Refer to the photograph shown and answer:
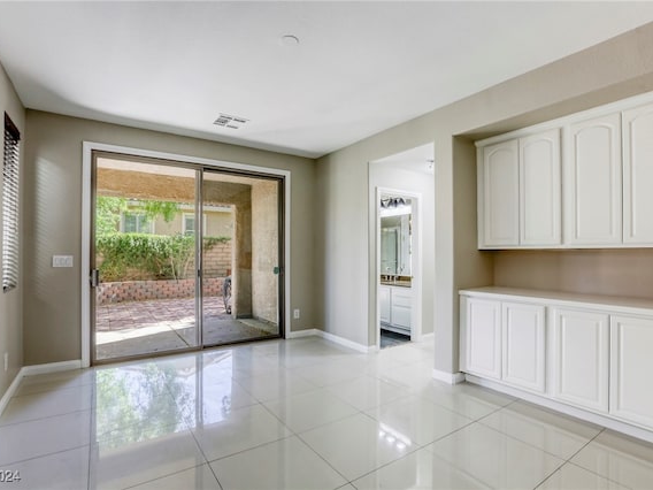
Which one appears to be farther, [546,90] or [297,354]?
[297,354]

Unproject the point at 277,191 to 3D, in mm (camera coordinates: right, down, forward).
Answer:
(-729, -797, 5231)

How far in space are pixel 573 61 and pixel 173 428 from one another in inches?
155

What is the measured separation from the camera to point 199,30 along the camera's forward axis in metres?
2.31

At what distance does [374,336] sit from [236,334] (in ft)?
6.21

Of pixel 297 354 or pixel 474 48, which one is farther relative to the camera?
pixel 297 354

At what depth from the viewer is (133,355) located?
4.10 meters

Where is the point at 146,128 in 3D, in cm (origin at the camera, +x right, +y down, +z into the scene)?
(-211, -137, 410)

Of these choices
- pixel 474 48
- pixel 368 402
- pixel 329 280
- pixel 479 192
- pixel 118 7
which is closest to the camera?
pixel 118 7

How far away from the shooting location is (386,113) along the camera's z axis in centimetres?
367

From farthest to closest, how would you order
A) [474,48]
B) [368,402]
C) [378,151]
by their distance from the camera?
1. [378,151]
2. [368,402]
3. [474,48]

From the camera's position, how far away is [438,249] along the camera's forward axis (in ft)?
11.6

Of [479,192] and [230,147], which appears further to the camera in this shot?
[230,147]

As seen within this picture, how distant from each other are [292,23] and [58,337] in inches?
150

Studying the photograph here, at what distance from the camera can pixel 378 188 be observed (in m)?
4.58

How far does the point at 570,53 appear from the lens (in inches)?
101

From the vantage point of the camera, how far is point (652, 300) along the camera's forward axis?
269 centimetres

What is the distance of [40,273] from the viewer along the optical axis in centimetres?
359

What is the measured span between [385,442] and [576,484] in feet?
3.49

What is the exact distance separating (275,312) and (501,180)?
11.3ft

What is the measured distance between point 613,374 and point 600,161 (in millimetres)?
1566

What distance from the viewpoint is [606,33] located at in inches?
92.2

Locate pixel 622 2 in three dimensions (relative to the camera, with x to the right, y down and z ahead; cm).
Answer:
(172, -140, 206)
